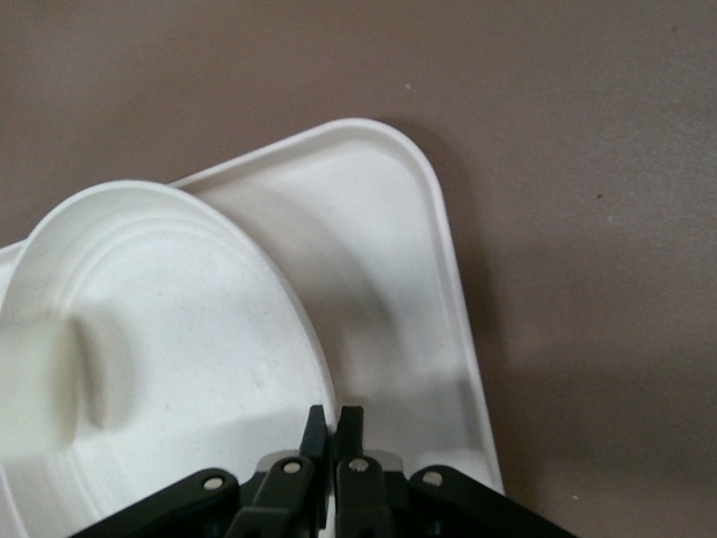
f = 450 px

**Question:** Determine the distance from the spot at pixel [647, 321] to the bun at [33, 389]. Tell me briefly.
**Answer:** It comes to 23.8 cm.

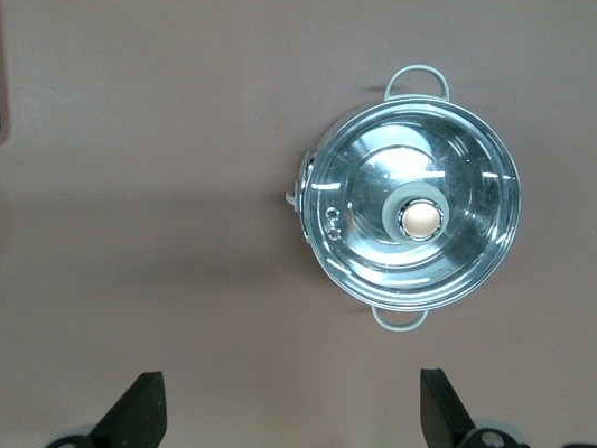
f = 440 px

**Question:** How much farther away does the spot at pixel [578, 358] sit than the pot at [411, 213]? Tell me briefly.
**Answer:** Looks like 20.9 cm.

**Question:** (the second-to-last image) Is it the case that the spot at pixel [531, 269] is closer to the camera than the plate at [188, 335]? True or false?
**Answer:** True

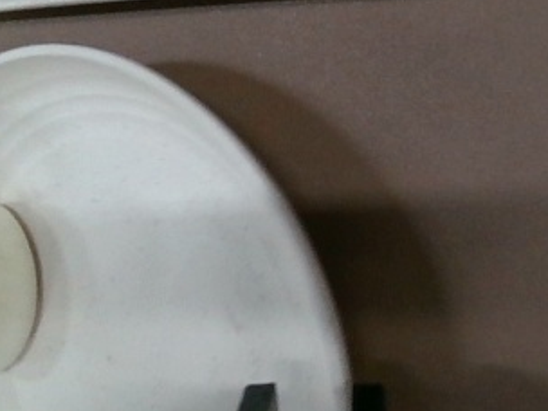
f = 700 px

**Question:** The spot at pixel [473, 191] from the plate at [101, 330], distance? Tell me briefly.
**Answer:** Looks like 12.7 cm.

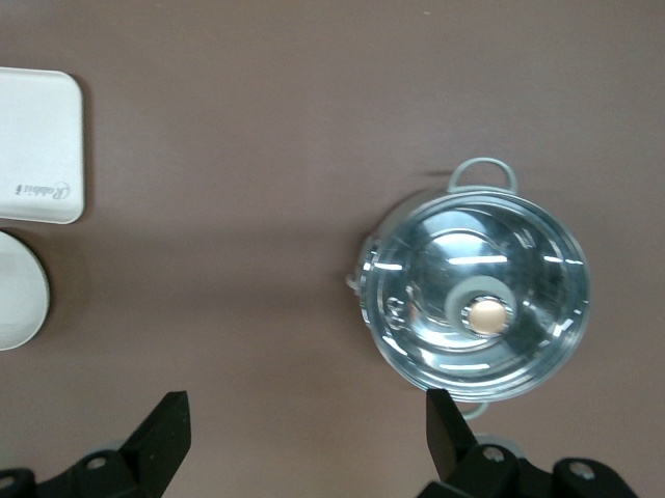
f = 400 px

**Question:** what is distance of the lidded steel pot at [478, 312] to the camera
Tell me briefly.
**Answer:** Around 39.8 cm.

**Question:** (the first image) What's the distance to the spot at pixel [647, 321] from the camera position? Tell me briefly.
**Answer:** Roughly 13.2 cm.

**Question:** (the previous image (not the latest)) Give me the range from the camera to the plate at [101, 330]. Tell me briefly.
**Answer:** 23.1 cm from the camera.

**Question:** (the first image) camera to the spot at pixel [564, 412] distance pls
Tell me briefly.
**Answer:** The depth is 14.2 cm.

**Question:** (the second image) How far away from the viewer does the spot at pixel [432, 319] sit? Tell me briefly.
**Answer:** Its depth is about 64.2 cm.

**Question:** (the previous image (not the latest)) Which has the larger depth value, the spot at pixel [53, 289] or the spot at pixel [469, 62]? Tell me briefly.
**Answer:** The spot at pixel [53, 289], I'd say.

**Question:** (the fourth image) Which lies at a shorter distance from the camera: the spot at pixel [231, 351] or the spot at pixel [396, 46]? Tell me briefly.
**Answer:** Going with the spot at pixel [396, 46].

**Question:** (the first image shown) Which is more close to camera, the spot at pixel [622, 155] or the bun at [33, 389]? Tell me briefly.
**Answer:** Looks like the spot at pixel [622, 155].

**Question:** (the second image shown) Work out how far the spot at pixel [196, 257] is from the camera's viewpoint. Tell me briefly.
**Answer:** I'd say 64.7 cm.

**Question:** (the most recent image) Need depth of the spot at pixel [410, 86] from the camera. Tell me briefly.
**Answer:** Maybe 53.9 cm.

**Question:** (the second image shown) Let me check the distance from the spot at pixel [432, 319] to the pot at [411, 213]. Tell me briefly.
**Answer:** approx 27.7 cm

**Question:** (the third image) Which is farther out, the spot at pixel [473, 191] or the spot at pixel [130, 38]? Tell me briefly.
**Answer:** The spot at pixel [130, 38] is deeper.

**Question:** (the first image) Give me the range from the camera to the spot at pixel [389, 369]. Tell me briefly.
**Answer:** The depth is 16.2 cm.

